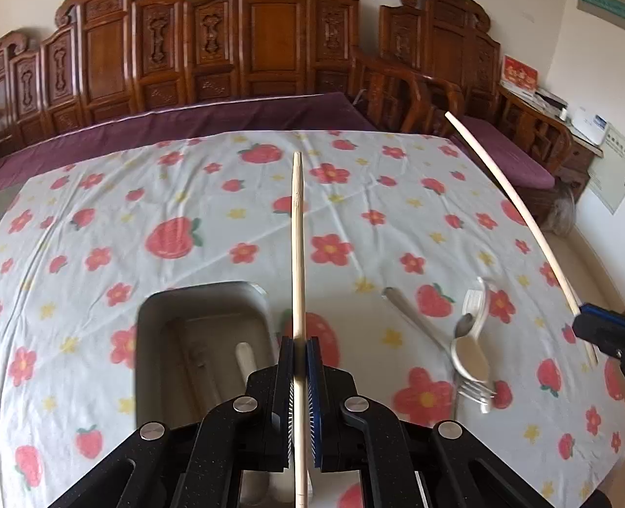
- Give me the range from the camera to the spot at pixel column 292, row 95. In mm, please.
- 1117 millimetres
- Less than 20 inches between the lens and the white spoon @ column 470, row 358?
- Yes
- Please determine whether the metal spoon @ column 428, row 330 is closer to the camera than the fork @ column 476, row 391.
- No
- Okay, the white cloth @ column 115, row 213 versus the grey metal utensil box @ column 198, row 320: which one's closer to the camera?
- The grey metal utensil box
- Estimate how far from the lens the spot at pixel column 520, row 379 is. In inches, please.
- 10.7 inches
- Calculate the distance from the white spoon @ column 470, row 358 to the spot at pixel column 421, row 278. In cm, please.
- 12.4 centimetres
